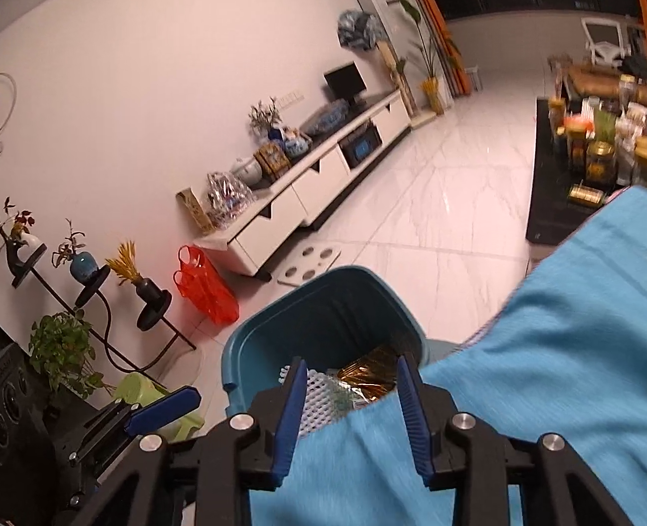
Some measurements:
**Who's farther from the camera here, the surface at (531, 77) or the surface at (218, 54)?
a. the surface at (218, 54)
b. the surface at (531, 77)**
b.

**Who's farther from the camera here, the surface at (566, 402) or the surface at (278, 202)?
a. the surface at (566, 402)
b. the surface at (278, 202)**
b.

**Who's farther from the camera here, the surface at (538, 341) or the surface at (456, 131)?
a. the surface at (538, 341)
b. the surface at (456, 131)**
b.

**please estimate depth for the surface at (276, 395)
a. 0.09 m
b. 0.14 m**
a.

